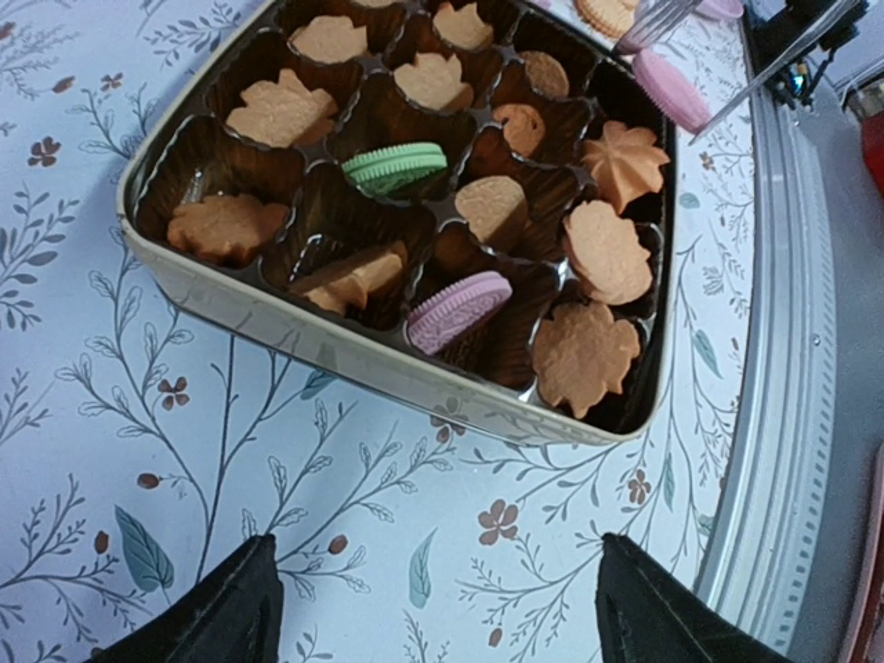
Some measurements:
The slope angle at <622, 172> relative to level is 28°.
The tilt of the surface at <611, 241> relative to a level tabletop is 5°.
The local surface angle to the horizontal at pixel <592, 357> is 57°.
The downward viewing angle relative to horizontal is 66°.
